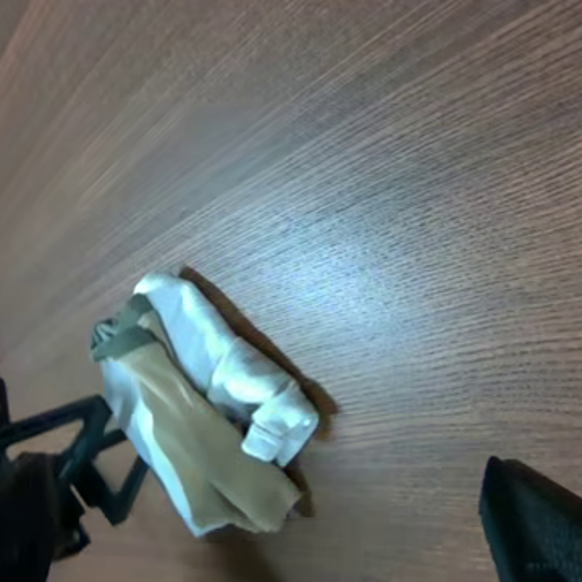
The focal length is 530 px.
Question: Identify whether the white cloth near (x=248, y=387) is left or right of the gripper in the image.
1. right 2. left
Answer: 2

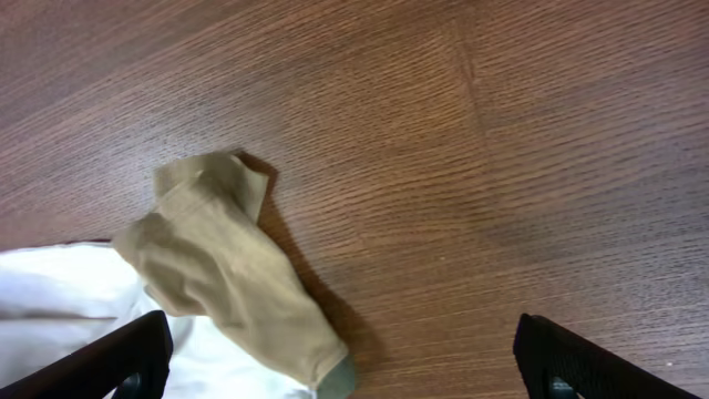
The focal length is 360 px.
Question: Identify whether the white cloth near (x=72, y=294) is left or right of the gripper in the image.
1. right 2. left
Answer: 2

